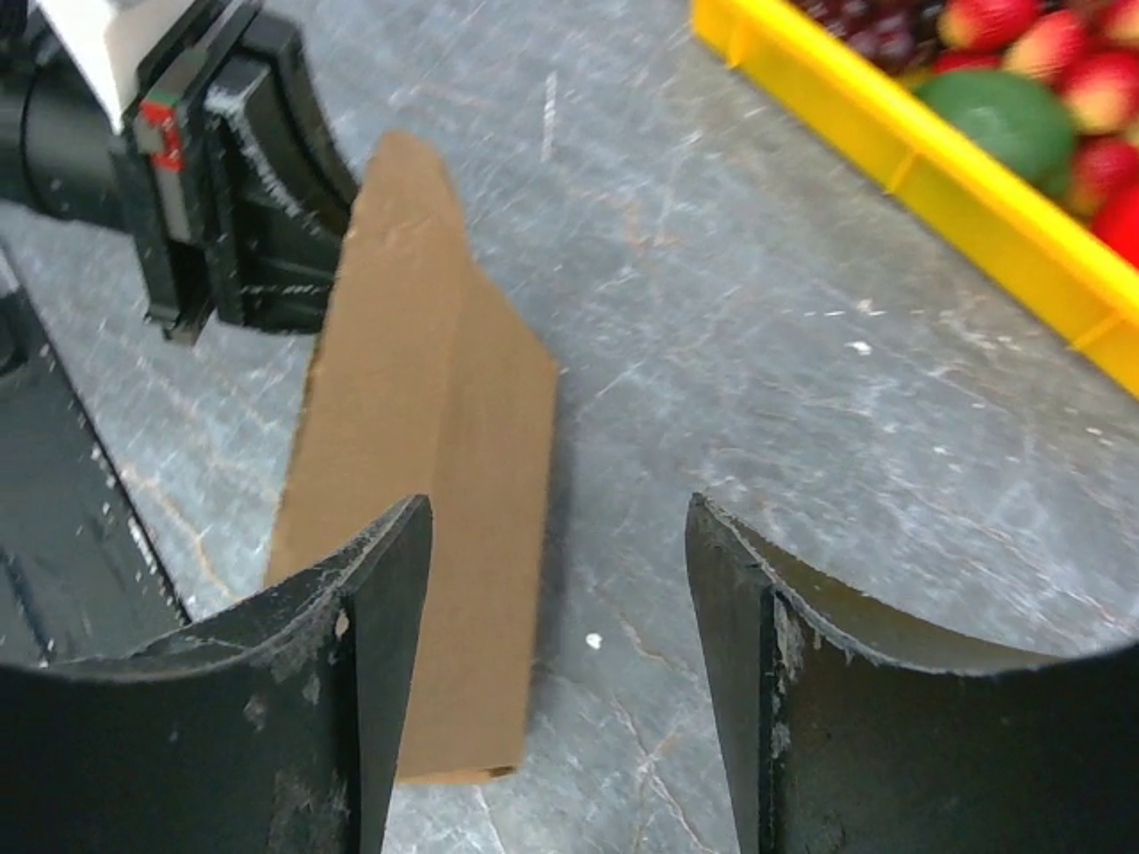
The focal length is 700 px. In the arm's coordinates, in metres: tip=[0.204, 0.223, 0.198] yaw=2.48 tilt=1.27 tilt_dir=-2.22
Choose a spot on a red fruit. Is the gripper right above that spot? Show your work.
Red fruit: at (974, 25)
Spot straight below the gripper: (577, 619)
Error right in the image ≈ 0.211 m
Error up in the image ≈ 0.286 m
Image right, in the arm's axes = (cos(yaw), sin(yaw)) = (cos(2.48), sin(2.48)) = (-0.789, 0.614)
Image up, in the arm's axes = (-sin(yaw), cos(yaw)) = (-0.614, -0.789)
Move = error right × image right + error up × image up = 0.211 × (-0.789, 0.614) + 0.286 × (-0.614, -0.789) = (-0.342, -0.096) m
New position = tip + move = (0.204, 0.223) + (-0.342, -0.096) = (-0.138, 0.127) m
Distance to move = √((-0.342)² + (-0.096)²) = 0.355 m
Lined up (within 0.02 m)? 0.355 ≥ 0.02, so no
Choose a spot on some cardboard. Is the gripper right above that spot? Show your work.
Cardboard: at (429, 395)
Spot straight below the gripper: (577, 619)
Error right in the image ≈ -0.044 m
Error up in the image ≈ 0.055 m
Image right, in the arm's axes = (cos(yaw), sin(yaw)) = (cos(2.48), sin(2.48)) = (-0.789, 0.614)
Image up, in the arm's axes = (-sin(yaw), cos(yaw)) = (-0.614, -0.789)
Move = error right × image right + error up × image up = -0.044 × (-0.789, 0.614) + 0.055 × (-0.614, -0.789) = (0.001, -0.070) m
New position = tip + move = (0.204, 0.223) + (0.001, -0.070) = (0.205, 0.153) m
Distance to move = √(0.001² + (-0.070)²) = 0.070 m
Lined up (within 0.02 m)? 0.070 ≥ 0.02, so no
